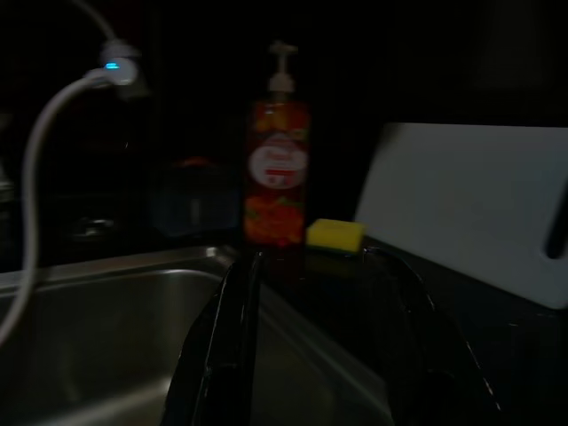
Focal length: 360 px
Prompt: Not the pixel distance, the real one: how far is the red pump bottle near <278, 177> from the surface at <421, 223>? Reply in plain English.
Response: Somewhere around 22.3 centimeters.

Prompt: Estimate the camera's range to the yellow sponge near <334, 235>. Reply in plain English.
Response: Looks like 50.2 centimeters.

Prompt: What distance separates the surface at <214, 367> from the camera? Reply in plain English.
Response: About 6.5 centimeters.

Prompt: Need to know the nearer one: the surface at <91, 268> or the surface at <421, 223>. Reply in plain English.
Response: It's the surface at <91, 268>.

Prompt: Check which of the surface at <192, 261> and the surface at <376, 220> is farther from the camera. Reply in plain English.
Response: That's the surface at <376, 220>.

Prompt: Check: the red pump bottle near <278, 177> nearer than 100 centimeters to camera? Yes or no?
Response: Yes.

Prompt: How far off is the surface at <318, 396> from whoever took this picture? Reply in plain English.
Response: Estimated at 30.7 centimeters.

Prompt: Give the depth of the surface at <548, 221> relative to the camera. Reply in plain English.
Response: 41.4 centimeters.

